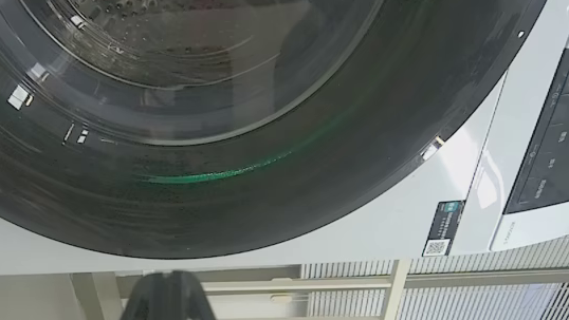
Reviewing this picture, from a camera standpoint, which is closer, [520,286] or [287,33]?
[287,33]

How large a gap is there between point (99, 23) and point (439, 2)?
0.229 meters

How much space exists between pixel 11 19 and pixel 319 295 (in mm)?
1479

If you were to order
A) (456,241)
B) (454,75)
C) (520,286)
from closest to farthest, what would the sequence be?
1. (454,75)
2. (456,241)
3. (520,286)

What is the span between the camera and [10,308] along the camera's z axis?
101.7cm

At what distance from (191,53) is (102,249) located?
17.2cm

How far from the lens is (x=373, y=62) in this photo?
1.218 ft

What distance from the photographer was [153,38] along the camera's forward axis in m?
0.381

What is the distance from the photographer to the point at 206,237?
408 mm

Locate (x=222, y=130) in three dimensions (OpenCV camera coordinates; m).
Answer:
(-0.046, -0.022, 0.391)

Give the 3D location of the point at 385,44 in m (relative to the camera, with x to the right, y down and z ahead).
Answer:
(0.064, -0.075, 0.367)

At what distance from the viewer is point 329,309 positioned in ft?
5.682

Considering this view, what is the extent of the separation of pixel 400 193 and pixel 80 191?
26.3cm

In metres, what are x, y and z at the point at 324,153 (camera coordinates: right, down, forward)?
(0.028, -0.004, 0.392)

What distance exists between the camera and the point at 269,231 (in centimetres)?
41.0

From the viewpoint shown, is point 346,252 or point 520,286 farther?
point 520,286

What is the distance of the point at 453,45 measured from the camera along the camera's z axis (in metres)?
0.360

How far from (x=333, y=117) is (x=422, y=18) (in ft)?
0.271

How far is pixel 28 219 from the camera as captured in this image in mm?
373

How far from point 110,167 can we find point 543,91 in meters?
0.330

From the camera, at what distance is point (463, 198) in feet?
1.566

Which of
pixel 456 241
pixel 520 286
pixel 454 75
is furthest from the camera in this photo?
pixel 520 286
